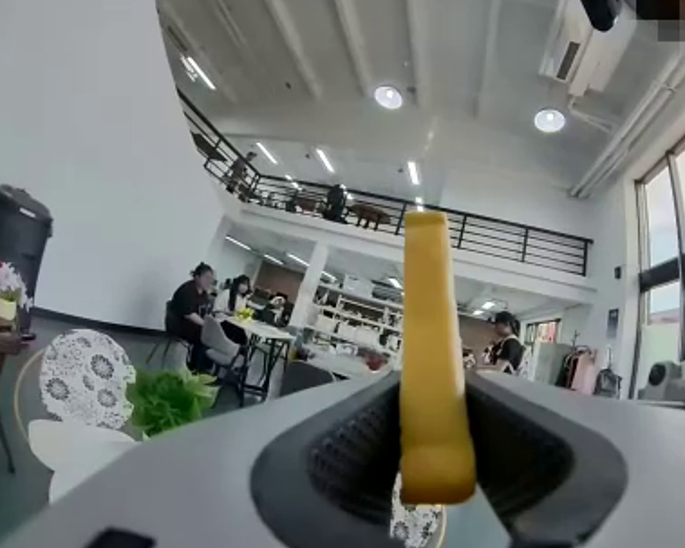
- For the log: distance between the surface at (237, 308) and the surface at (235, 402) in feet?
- approx. 4.6 ft
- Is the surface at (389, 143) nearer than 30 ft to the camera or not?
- yes
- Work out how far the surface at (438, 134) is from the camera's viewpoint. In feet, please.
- approx. 17.9 ft
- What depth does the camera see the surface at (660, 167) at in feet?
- approx. 7.1 ft
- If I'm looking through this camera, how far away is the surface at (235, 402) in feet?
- approx. 9.5 ft
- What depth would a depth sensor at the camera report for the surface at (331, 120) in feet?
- approx. 21.4 ft
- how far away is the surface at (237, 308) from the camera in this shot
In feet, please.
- approx. 13.0 ft
